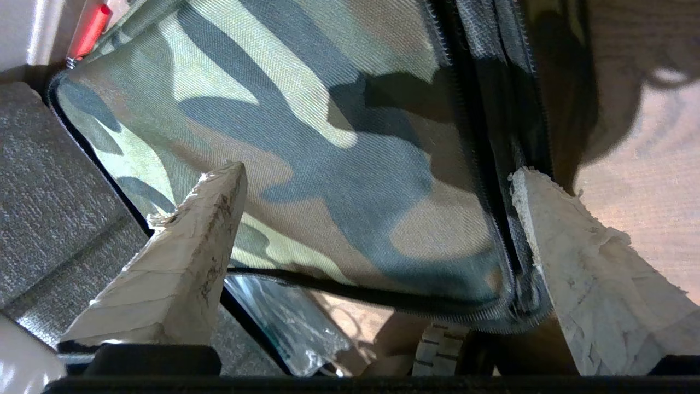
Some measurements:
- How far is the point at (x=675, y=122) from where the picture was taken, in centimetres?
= 23.1
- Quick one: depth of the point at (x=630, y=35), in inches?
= 8.6
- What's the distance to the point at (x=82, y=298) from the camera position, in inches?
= 21.5
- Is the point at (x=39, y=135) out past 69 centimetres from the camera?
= No
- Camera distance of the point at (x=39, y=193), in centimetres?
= 50.1
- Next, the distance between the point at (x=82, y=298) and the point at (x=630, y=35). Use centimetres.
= 72.3
